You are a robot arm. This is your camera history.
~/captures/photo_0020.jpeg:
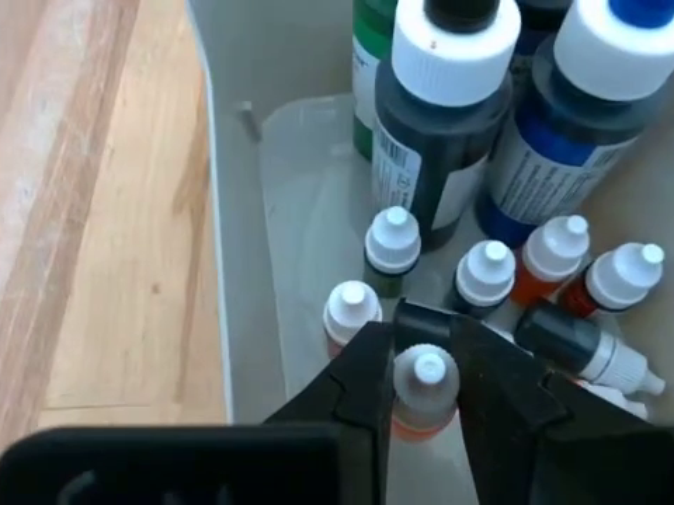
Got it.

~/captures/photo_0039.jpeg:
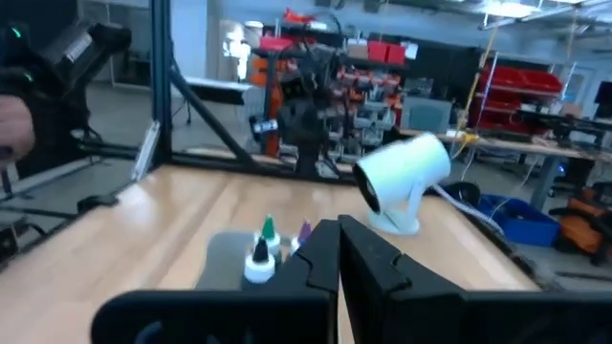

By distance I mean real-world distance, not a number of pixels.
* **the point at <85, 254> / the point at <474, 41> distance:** 518.7 cm
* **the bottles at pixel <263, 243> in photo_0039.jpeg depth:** 27.9 cm
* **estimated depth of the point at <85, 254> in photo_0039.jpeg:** 40.9 cm
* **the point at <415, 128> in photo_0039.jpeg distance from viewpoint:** 224.4 cm
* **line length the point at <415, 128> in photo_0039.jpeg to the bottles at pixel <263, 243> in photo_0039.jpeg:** 216.6 cm
